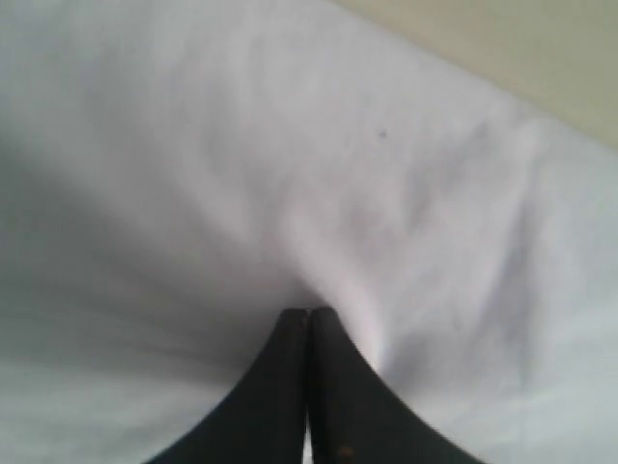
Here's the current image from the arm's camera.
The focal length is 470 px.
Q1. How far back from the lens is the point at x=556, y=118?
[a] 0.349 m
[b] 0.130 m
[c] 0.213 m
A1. b

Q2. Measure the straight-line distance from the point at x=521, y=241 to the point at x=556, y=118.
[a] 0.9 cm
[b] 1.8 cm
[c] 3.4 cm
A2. c

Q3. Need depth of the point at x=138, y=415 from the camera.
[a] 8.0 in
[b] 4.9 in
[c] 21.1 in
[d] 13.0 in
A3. b

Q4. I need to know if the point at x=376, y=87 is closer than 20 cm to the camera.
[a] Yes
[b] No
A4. a

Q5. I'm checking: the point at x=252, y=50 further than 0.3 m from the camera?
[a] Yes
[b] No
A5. b

